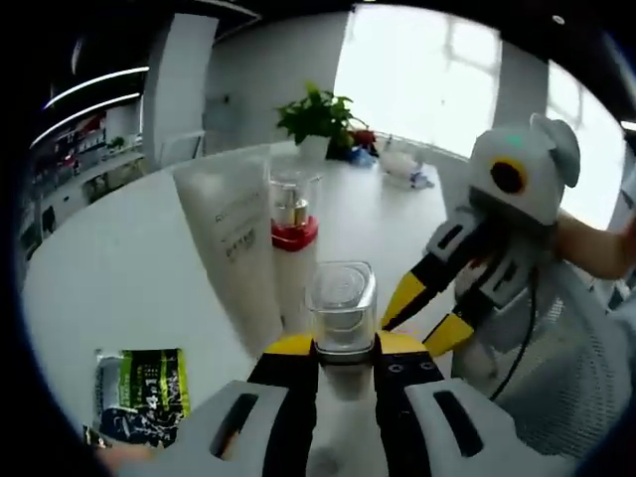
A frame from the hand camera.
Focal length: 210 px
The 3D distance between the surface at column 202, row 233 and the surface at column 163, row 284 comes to 0.250 m.
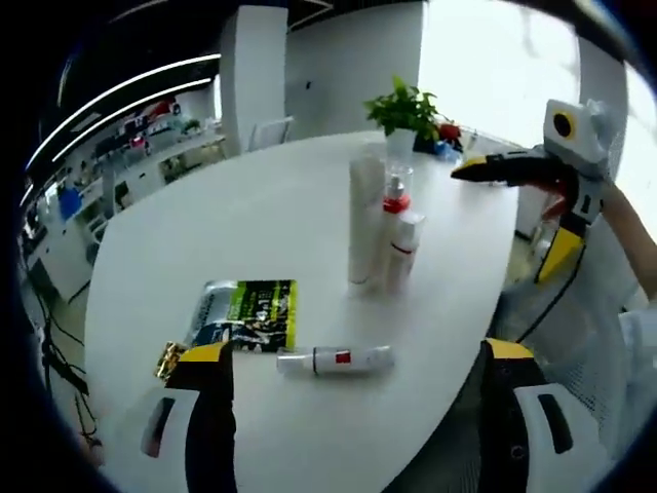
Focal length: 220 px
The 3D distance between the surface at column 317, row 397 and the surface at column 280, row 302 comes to 0.142 m.
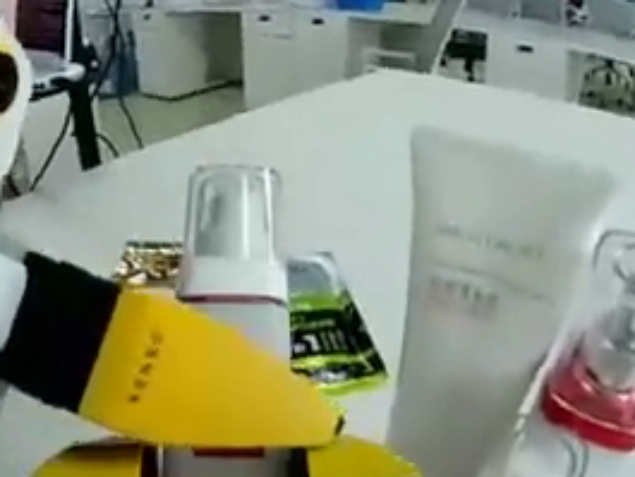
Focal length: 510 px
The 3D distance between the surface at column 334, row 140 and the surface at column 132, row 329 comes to 0.627 m.
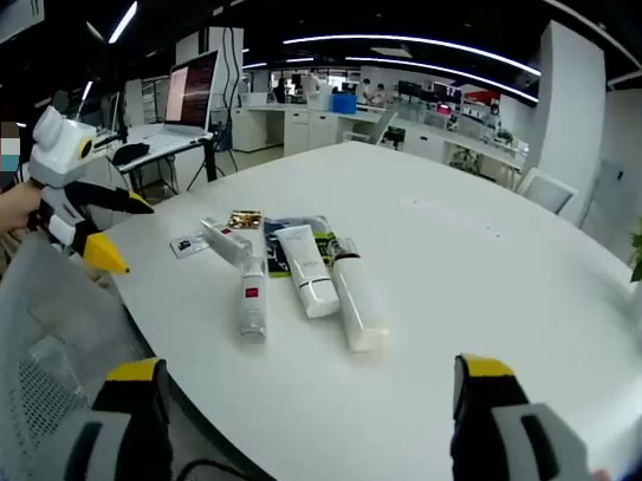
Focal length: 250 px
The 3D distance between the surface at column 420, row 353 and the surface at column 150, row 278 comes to 0.381 m.
